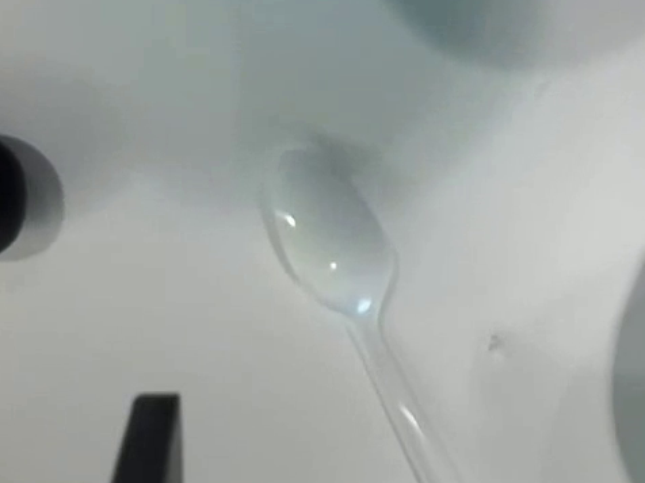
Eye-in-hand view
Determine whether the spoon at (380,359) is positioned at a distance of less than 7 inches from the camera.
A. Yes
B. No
B
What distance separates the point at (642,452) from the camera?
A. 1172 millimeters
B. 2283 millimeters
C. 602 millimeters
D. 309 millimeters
D
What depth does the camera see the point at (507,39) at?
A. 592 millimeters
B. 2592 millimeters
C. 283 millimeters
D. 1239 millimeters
C
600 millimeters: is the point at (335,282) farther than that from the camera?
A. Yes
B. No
B
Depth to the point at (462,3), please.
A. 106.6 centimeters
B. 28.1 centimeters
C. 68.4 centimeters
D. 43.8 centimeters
B
